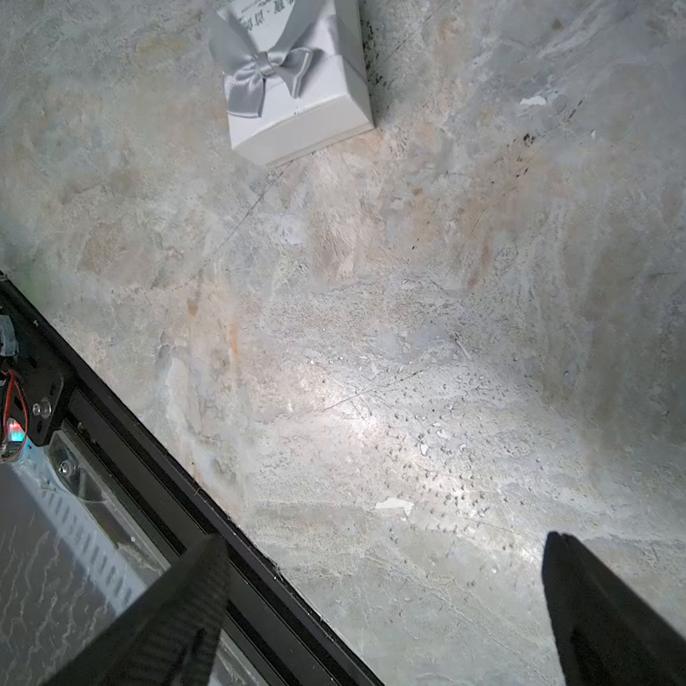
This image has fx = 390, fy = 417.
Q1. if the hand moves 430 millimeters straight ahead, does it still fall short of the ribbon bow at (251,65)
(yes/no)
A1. No.

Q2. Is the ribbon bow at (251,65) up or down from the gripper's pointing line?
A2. Up.

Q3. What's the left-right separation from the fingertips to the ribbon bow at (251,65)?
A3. Left by 7.2 centimeters.

